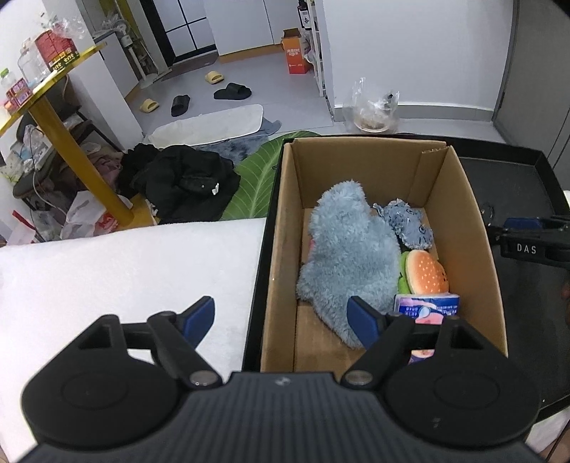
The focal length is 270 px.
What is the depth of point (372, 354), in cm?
7.0
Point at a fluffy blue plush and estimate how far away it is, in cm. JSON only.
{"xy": [355, 253], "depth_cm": 18.8}
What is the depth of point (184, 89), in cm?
169.2
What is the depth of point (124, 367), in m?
0.056
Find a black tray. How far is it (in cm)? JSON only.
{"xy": [501, 176], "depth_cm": 26.3}
